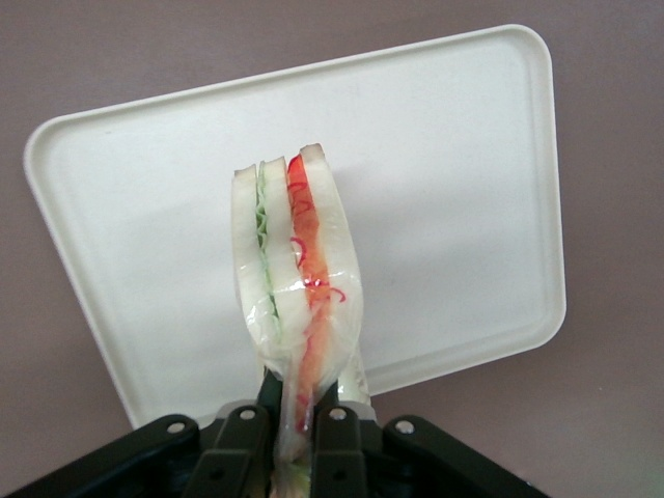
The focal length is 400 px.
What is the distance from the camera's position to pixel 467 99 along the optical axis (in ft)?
1.003

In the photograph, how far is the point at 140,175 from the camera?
0.928ft

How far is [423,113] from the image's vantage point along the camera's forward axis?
0.304 m

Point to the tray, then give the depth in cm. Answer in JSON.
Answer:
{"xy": [457, 187], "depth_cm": 32.1}

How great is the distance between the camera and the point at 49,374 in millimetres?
310

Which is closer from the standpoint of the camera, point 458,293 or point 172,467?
point 172,467

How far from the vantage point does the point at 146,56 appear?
269 mm

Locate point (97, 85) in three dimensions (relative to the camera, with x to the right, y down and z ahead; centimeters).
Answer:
(-16.0, -11.4, 26.9)

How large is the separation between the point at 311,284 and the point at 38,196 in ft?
0.755

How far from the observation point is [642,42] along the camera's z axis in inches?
12.47

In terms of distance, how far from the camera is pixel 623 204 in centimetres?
34.8

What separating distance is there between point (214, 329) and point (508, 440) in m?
0.300

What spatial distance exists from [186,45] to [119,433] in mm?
305

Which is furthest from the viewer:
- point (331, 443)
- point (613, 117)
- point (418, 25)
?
point (613, 117)

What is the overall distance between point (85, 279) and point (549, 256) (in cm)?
37.4

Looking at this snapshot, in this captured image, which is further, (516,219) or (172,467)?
(516,219)

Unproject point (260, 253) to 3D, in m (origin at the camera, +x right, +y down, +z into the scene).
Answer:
(-0.030, 0.000, 0.163)

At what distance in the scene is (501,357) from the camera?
36.6cm

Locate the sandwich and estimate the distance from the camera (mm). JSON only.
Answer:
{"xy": [296, 272], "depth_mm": 156}
